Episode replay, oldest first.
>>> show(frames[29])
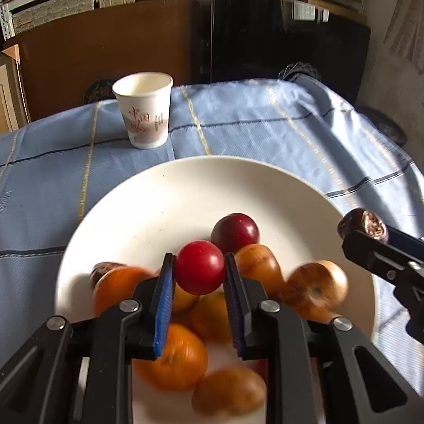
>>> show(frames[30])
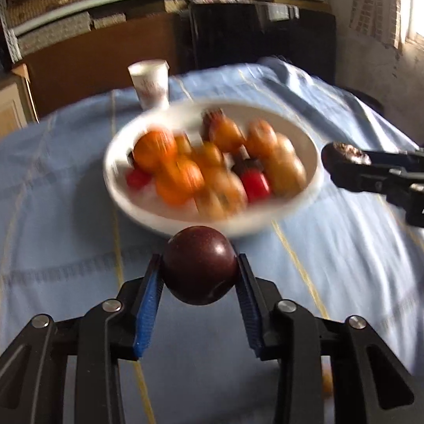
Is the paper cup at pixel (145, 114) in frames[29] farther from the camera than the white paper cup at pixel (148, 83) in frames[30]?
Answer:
No
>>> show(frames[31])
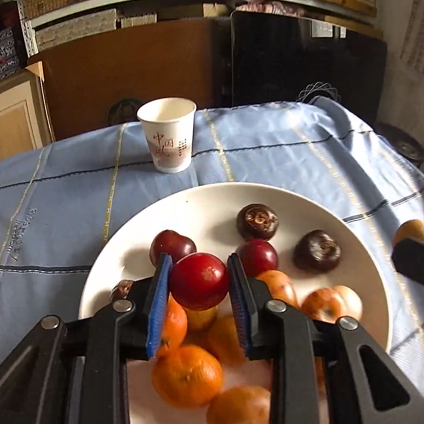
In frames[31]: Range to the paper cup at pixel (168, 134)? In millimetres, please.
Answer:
274
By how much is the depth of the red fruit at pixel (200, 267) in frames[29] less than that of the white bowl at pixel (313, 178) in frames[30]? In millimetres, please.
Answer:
122
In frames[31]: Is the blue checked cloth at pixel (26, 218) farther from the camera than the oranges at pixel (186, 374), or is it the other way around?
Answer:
blue checked cloth
